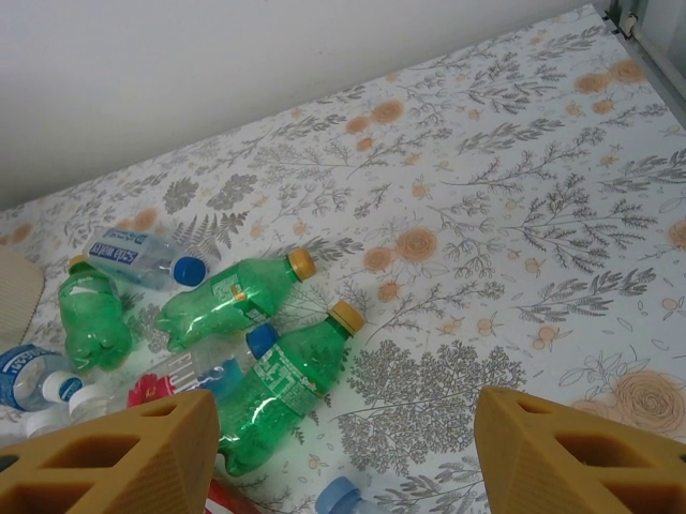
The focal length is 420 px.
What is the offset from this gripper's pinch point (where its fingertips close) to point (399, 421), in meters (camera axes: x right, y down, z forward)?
(0.044, 0.099, 0.245)

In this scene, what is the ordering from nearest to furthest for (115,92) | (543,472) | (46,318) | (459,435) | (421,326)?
(543,472), (459,435), (421,326), (46,318), (115,92)

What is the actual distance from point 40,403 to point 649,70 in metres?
0.721

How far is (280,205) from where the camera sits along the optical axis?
1.668 feet

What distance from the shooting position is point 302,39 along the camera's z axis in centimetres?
57.1

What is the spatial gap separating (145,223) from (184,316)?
9.43 inches

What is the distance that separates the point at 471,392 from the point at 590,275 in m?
0.138

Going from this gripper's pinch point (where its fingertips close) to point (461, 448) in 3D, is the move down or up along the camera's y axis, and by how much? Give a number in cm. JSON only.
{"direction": "down", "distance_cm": 11.0}

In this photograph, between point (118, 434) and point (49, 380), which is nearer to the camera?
point (118, 434)

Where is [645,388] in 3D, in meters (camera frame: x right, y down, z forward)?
(0.212, 0.093, 0.294)

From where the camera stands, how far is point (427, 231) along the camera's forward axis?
0.419 m

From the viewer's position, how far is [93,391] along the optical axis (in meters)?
0.399

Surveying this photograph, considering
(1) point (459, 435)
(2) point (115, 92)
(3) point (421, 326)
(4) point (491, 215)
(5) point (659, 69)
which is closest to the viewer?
(1) point (459, 435)

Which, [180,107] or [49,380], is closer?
[49,380]

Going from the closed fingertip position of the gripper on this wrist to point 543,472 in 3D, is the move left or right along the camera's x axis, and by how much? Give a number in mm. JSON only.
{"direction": "right", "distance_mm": 30}

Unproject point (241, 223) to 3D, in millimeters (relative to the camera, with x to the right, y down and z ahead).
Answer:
(-125, -40, 515)

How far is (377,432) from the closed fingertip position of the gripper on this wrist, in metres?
0.270

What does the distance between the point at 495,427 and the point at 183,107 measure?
68.1 centimetres

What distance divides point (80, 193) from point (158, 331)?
0.352 metres

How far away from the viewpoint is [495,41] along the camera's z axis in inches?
20.65

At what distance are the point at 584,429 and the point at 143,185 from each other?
26.24 inches

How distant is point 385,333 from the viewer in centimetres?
38.0

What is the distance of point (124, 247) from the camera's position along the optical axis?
47.6cm

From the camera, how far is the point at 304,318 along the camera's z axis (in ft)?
1.369

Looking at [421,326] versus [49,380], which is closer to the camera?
[421,326]

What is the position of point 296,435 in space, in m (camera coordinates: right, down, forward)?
(-0.041, 0.154, 0.361)

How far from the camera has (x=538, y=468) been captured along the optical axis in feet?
0.216
